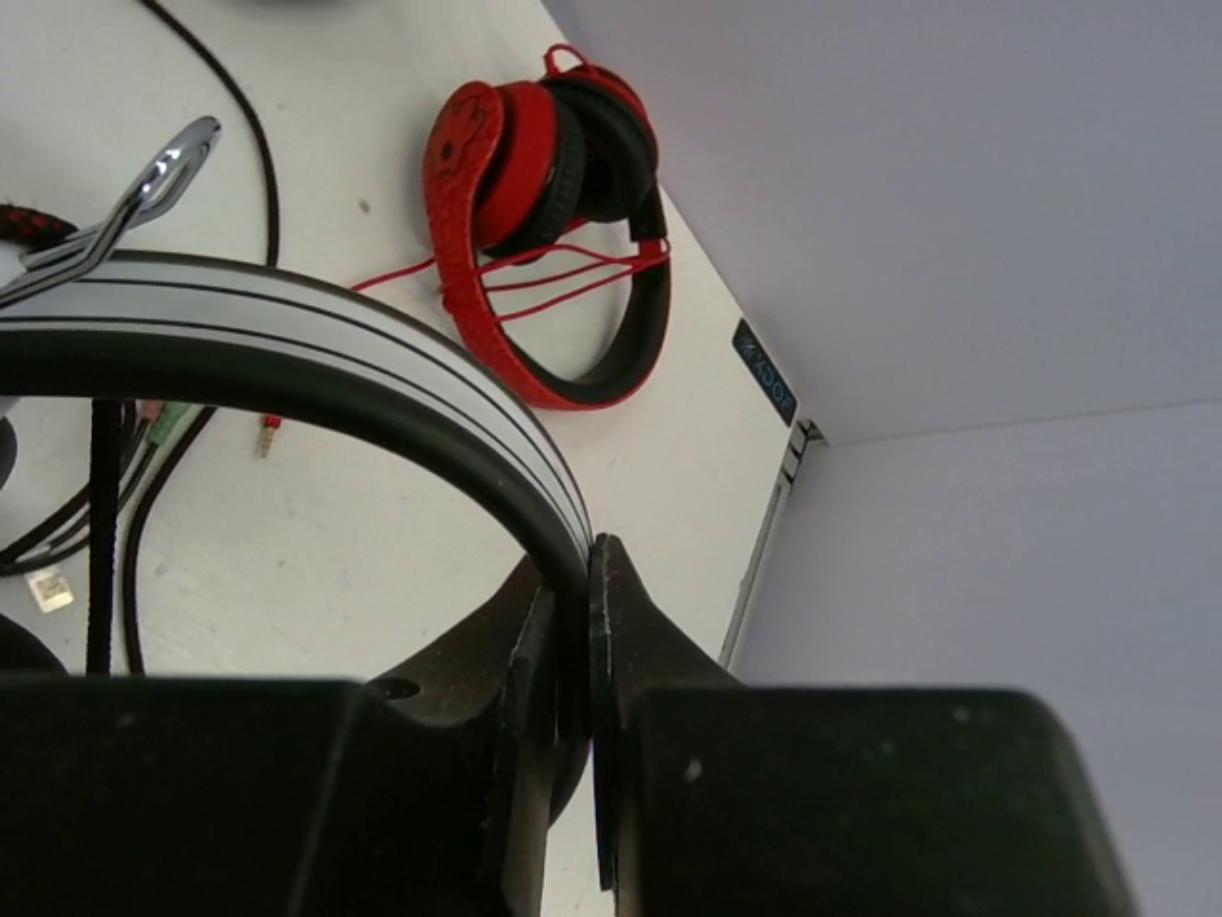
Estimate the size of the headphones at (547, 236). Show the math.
Real size ≈ 16.4 cm
Opposite edges: (532, 83), (564, 410)
Apparent size = √((564 − 532)² + (410 − 83)²) = 329 px
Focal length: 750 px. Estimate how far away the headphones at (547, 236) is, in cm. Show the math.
Distance from the camera = focal length × real size ÷ apparent size = 750 × 16.4 ÷ 329 = 37.4 cm
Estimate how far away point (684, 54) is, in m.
0.481
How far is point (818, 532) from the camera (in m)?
0.667
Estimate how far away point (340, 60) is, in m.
0.371
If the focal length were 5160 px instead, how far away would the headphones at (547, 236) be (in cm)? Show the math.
Distance from the camera = focal length × real size ÷ apparent size = 5160 × 16.4 ÷ 329 = 257.2 cm
